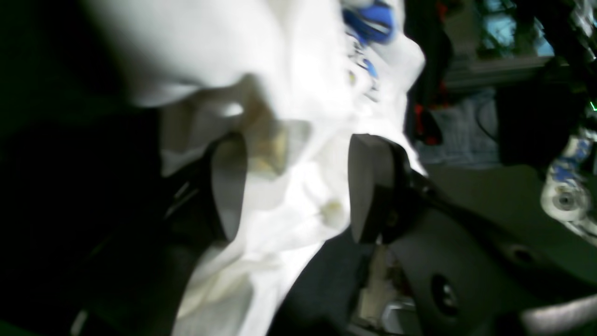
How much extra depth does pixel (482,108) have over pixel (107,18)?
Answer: roughly 49.4 cm
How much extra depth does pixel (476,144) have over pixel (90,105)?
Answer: roughly 50.3 cm
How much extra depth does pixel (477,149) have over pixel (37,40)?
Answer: roughly 51.6 cm
